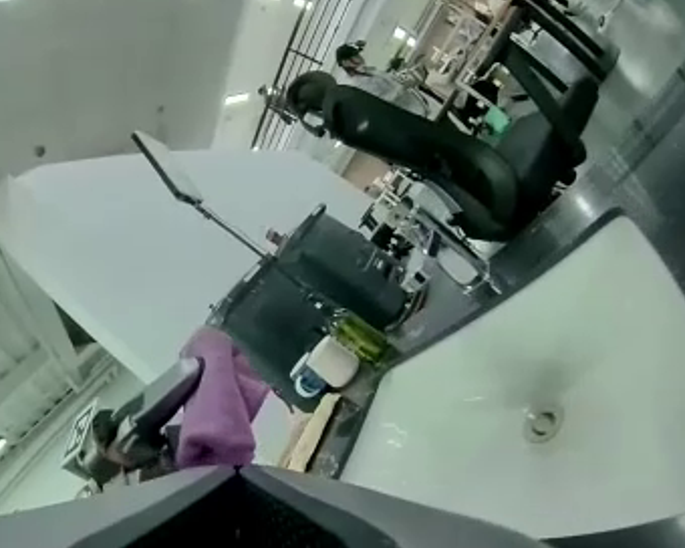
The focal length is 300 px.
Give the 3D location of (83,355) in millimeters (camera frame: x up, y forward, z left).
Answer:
(-875, 2522, 2867)

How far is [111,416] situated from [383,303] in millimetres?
1943

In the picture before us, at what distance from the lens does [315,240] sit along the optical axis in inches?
85.33

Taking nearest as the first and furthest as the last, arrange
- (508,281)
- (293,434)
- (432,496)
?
1. (432,496)
2. (508,281)
3. (293,434)

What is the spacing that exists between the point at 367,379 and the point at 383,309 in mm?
1506

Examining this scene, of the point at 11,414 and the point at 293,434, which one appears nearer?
the point at 293,434

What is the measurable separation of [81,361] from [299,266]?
9.314ft

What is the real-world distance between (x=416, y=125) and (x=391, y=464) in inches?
31.86

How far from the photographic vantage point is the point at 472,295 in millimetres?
487

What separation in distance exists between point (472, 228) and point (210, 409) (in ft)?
3.410

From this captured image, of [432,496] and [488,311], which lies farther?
[488,311]

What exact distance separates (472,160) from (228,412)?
0.902 m

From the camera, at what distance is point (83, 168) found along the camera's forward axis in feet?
7.768

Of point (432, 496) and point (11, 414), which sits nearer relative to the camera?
point (432, 496)

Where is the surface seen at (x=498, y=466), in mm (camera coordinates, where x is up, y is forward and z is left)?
(-151, 229, -140)

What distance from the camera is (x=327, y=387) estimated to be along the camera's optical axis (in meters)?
0.718

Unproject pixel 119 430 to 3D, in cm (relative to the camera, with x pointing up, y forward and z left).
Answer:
(-13.3, 19.0, 18.3)

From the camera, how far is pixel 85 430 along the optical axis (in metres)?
0.184

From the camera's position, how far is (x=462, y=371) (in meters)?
0.389

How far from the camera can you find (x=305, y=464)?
0.472 meters

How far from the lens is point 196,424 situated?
0.553ft

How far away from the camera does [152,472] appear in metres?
0.172

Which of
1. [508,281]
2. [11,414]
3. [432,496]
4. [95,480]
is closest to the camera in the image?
[95,480]
